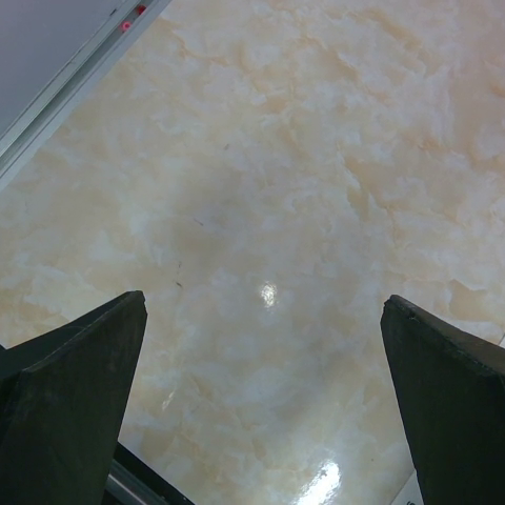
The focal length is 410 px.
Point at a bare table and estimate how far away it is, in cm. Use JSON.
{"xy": [263, 138], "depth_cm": 31.2}
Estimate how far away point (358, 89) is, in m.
0.318
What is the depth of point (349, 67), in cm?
31.9
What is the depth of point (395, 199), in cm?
31.4
